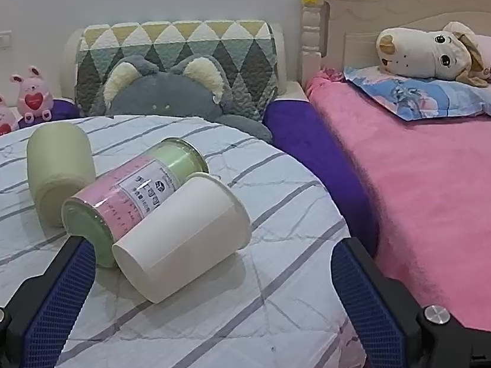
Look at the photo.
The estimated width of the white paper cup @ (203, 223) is 5.6 cm.
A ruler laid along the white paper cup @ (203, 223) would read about 9.7 cm.
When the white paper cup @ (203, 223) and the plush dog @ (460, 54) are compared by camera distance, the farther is the plush dog.
